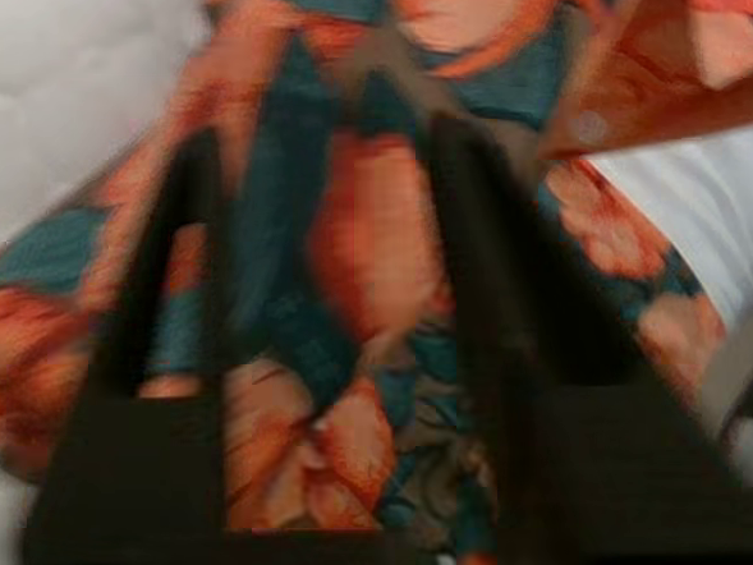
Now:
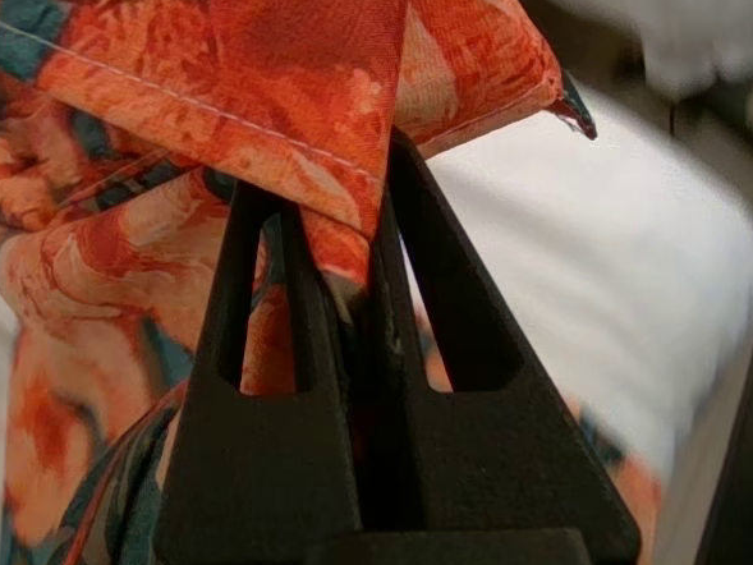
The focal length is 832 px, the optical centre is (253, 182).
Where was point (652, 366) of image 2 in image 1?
[739, 233]
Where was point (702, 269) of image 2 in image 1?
out of view
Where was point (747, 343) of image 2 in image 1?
out of view
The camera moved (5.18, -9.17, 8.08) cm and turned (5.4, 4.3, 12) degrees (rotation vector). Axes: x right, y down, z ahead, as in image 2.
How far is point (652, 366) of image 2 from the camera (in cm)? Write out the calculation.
Same point in image 1: (739, 233)
Lens distortion: small
Without the rotation = (739, 233) rotated by (-5.4, -4.3, -12) degrees = (669, 216)
Disparity in y = 216 - 366 = -150 px
Pixels from centre = 216 - 182 = 34 px
Depth = (focal length * move down - pixels from centre * move ahead) / disparity = (832 * (-9.17) - 34 * 8.08) / (-150) = (-7629.44 - 274.72) / (-150) = -7904.16 / (-150) = 52.7 cm
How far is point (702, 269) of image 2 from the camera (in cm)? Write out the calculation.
Same point in image 1: out of view, so can't triangulate
Depth ~ 56.5 cm
